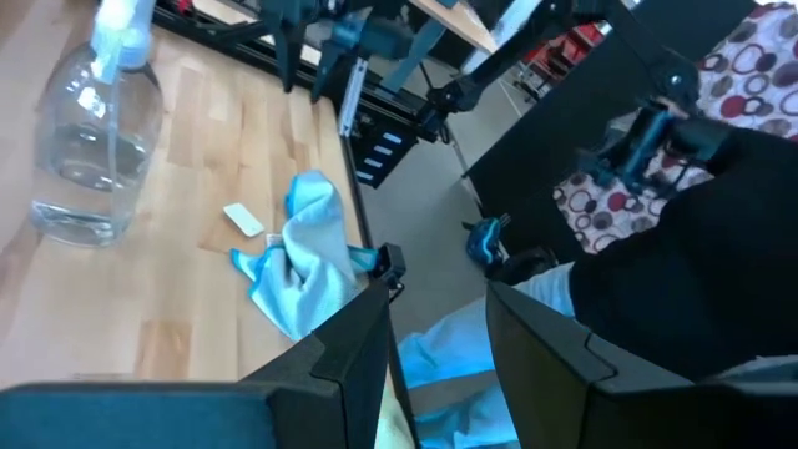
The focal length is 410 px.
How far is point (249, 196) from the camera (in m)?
0.55
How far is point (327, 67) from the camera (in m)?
0.40
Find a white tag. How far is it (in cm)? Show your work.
Location: (237, 212)
Edge pixels: (228, 204), (257, 233)
Size in the image = sqrt((257 - 228)^2 + (233 - 204)^2) = 41 px
Actual size ≈ 5.3 cm
Depth = focal length * actual size / size in the image = 410 * 5.3 / 41 = 53.0 cm
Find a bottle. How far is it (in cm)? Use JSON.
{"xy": [97, 125], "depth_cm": 29.7}
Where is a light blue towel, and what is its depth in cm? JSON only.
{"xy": [301, 275], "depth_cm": 47.4}
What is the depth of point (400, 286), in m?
0.57
